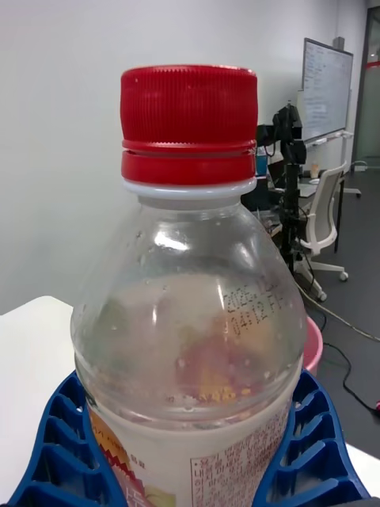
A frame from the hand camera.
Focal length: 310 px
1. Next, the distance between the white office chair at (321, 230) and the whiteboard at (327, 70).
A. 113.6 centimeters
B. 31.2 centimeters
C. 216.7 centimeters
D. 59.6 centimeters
C
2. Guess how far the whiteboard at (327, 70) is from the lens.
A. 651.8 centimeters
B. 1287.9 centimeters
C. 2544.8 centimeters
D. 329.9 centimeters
D
